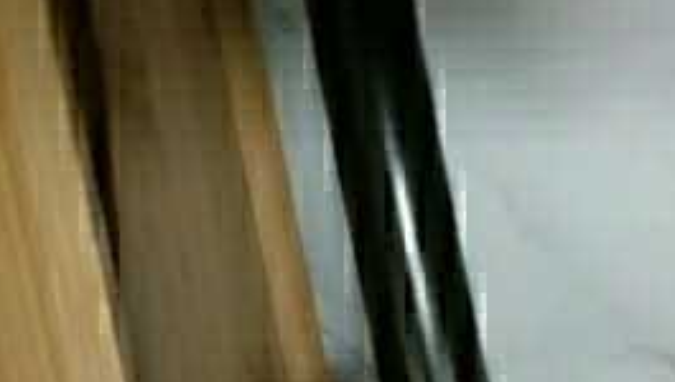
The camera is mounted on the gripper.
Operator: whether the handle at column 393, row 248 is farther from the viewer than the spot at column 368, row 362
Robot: No
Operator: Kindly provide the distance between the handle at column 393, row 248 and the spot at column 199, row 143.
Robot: 6.1 centimetres
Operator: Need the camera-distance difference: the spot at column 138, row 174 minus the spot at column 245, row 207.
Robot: -6.4 centimetres
